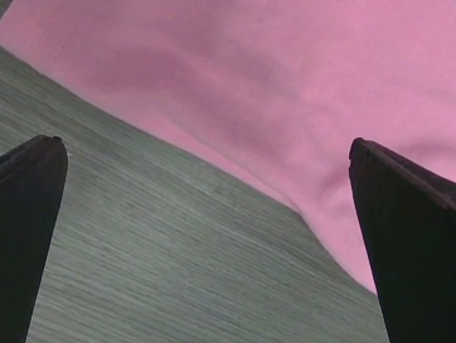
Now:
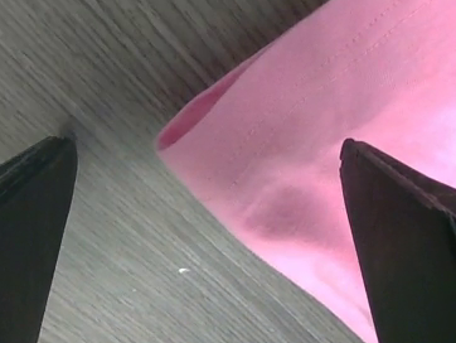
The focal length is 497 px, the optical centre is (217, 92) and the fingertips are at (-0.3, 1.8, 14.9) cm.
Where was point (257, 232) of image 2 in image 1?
[97, 87]
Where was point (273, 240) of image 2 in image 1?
[113, 91]
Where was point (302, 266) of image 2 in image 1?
[147, 109]
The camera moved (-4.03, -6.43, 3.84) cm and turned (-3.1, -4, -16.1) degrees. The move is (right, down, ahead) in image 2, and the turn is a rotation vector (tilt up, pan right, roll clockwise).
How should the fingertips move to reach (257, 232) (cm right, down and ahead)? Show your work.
Same point in image 1: (97, 87)
Lens distortion: small
Without the rotation = (97, 87) rotated by (3.1, 4, 16.1) degrees = (142, 33)
Disparity in y = 33 - 232 = -199 px
Pixels from centre = 33 - 92 = -59 px
Depth = (focal length * move down - pixels from centre * move ahead) / disparity = (497 * (-6.43) - (-59) * 3.84) / (-199) = (-3195.71 - (-226.56)) / (-199) = -2969.15 / (-199) = 14.9 cm
Right of the camera = (x - centre x) * depth / focal length = (257 - 217) * 14.9 / 497 = 1.2 cm
Down from the camera = (y - centre y) * depth / focal length = (232 - 92) * 14.9 / 497 = 4.2 cm
Offset = (right, down, depth) - fingertips = (1.2, 4.2, 14.9) - (-0.3, 1.8, 14.9) = (1.5, 2.4, 0.0) cm
Between the fingers? maybe
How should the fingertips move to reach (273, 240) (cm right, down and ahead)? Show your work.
Same point in image 1: (113, 91)
Lens distortion: small
Without the rotation = (113, 91) rotated by (3.1, 4, 16.1) degrees = (156, 41)
Disparity in y = 41 - 240 = -199 px
Pixels from centre = 41 - 92 = -51 px
Depth = (focal length * move down - pixels from centre * move ahead) / disparity = (497 * (-6.43) - (-51) * 3.84) / (-199) = (-3195.71 - (-195.84)) / (-199) = -2999.87 / (-199) = 15.1 cm
Right of the camera = (x - centre x) * depth / focal length = (273 - 217) * 15.1 / 497 = 1.7 cm
Down from the camera = (y - centre y) * depth / focal length = (240 - 92) * 15.1 / 497 = 4.5 cm
Offset = (right, down, depth) - fingertips = (1.7, 4.5, 15.1) - (-0.3, 1.8, 14.9) = (2.0, 2.7, 0.2) cm
Between the fingers? no
